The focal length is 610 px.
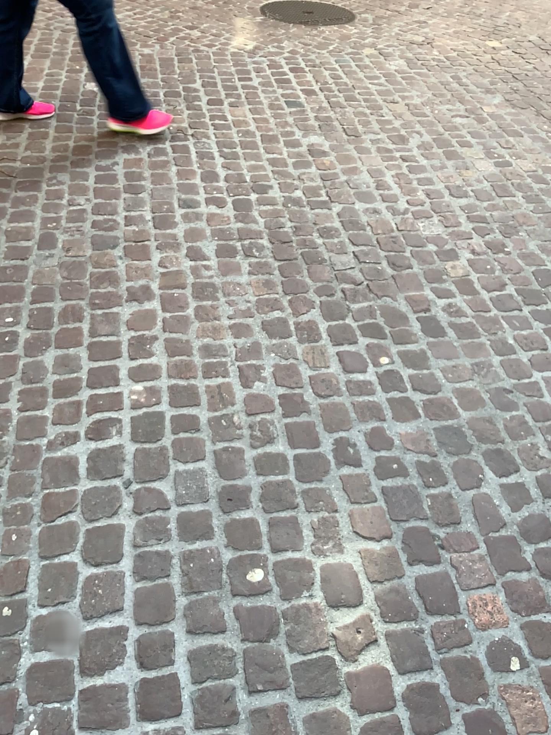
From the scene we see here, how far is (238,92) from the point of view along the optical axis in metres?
3.33

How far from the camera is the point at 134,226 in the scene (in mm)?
2326

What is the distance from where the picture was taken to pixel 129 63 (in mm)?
2629

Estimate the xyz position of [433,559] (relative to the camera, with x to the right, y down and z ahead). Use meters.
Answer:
(0.38, 0.47, 1.49)

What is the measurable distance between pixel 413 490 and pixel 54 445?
966mm

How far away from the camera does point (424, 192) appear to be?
106 inches

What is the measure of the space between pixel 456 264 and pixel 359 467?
105cm

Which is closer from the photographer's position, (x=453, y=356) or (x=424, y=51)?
(x=453, y=356)

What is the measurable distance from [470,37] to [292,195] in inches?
106

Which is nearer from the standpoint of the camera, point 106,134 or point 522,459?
point 522,459

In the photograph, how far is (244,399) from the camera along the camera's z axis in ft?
5.90

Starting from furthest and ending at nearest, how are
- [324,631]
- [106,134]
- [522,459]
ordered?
[106,134] > [522,459] > [324,631]

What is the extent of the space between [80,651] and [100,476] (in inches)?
17.0

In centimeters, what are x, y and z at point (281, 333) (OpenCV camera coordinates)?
(1, -11, 200)

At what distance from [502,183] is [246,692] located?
2417mm

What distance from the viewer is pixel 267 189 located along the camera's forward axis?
2607mm

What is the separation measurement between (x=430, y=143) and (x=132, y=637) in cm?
265

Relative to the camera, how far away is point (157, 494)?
1.56m

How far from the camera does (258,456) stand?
1.66 m

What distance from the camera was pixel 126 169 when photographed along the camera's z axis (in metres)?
2.61

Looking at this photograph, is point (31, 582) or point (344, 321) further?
point (344, 321)

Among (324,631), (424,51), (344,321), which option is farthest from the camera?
(424,51)

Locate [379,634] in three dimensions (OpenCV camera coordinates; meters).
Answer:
(0.23, 0.59, 1.35)
